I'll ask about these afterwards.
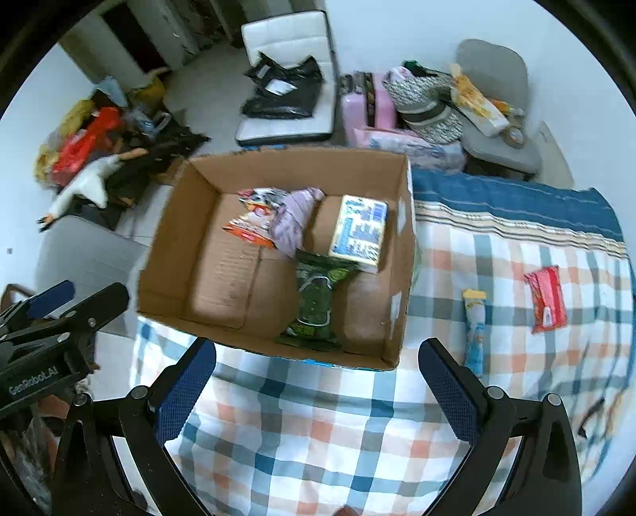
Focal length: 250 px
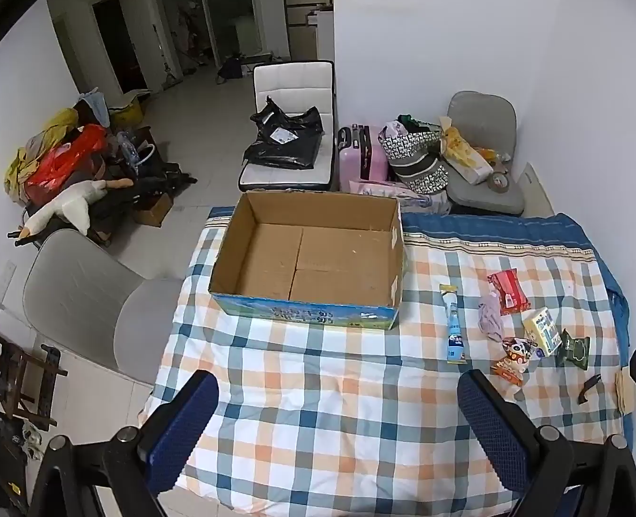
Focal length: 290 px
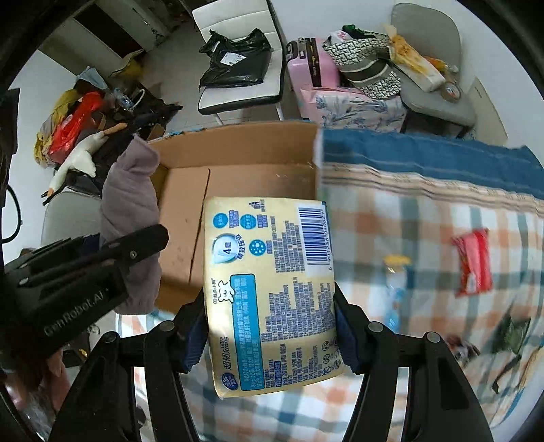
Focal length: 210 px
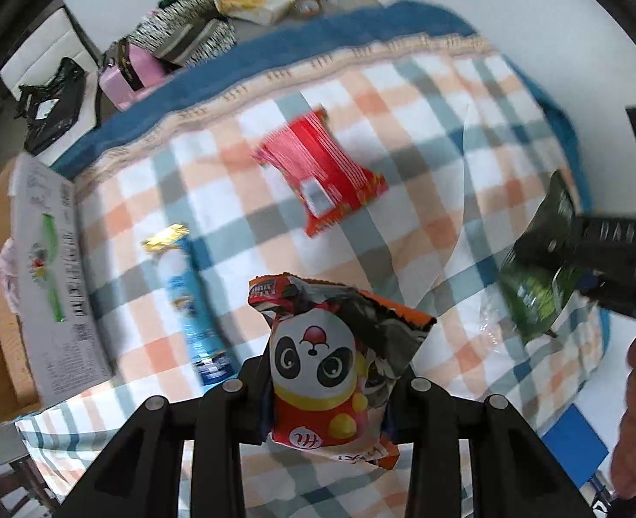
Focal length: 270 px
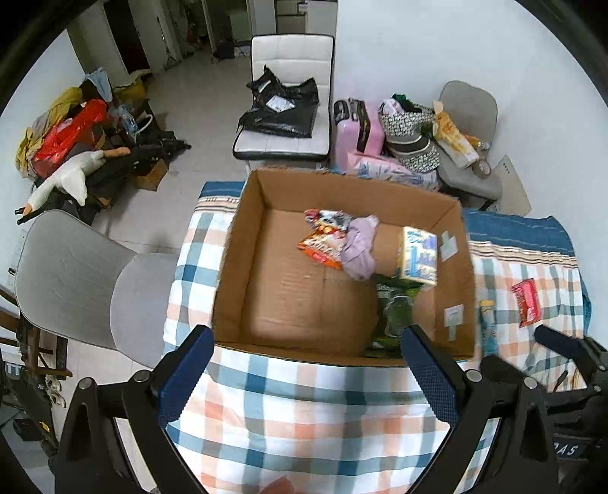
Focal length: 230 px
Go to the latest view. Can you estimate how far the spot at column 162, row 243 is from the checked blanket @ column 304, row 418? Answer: Between the checked blanket @ column 304, row 418 and the spot at column 162, row 243, the distance is 1344 millimetres.
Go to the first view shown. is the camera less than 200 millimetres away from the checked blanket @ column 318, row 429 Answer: nope
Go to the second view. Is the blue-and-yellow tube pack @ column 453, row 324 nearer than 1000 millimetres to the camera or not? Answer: yep
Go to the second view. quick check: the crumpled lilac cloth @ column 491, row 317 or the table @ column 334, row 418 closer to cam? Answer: Checking the crumpled lilac cloth @ column 491, row 317 against the table @ column 334, row 418, the one with less depth is the table.
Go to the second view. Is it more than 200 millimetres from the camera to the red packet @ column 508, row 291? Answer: yep
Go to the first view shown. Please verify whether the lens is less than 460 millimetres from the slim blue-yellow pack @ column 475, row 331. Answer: yep
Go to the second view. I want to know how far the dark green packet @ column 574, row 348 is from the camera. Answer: From where the picture was taken, the dark green packet @ column 574, row 348 is about 437 millimetres away.
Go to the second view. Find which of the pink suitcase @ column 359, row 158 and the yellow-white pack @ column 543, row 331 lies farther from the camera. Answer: Comparing the pink suitcase @ column 359, row 158 with the yellow-white pack @ column 543, row 331, the object at greater depth is the pink suitcase.
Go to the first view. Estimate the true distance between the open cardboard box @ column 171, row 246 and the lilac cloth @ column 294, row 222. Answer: The distance separating the open cardboard box @ column 171, row 246 and the lilac cloth @ column 294, row 222 is roughly 199 millimetres.
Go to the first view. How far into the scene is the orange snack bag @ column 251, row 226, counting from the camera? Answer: By my estimate, the orange snack bag @ column 251, row 226 is 348 millimetres from the camera.
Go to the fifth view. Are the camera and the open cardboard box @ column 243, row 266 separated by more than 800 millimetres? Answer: nope
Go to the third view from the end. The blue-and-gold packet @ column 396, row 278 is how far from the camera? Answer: Relative to the camera, the blue-and-gold packet @ column 396, row 278 sits at a depth of 147 millimetres.
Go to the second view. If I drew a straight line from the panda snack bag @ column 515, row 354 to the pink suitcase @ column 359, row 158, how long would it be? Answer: Straight-line distance, the panda snack bag @ column 515, row 354 to the pink suitcase @ column 359, row 158: 1086 millimetres.
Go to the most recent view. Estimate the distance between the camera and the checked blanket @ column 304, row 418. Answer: The checked blanket @ column 304, row 418 has a depth from the camera of 283 millimetres.
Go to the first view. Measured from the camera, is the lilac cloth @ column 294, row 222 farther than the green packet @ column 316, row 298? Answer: yep
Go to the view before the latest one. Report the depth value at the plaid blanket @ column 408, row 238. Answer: The plaid blanket @ column 408, row 238 is at a depth of 241 millimetres.
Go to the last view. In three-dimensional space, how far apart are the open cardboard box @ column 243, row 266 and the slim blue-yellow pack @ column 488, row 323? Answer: The open cardboard box @ column 243, row 266 and the slim blue-yellow pack @ column 488, row 323 sit about 459 millimetres from each other.
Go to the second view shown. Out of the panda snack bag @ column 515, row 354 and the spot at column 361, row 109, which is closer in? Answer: In the depth comparison of the panda snack bag @ column 515, row 354 and the spot at column 361, row 109, the closer one is the panda snack bag @ column 515, row 354.
